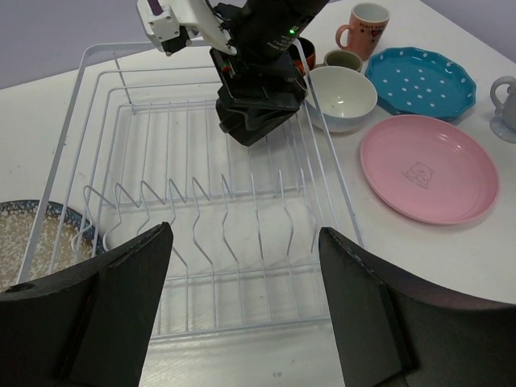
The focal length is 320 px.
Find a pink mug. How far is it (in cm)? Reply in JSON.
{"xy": [369, 18], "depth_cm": 58.0}
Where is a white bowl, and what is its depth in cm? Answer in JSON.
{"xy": [347, 94], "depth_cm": 52.5}
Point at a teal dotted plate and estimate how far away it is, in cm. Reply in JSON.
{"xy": [416, 81], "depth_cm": 58.3}
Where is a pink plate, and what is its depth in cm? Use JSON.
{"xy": [423, 165], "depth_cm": 48.2}
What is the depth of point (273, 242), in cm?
41.5
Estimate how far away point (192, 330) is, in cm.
35.5
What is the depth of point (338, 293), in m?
0.116
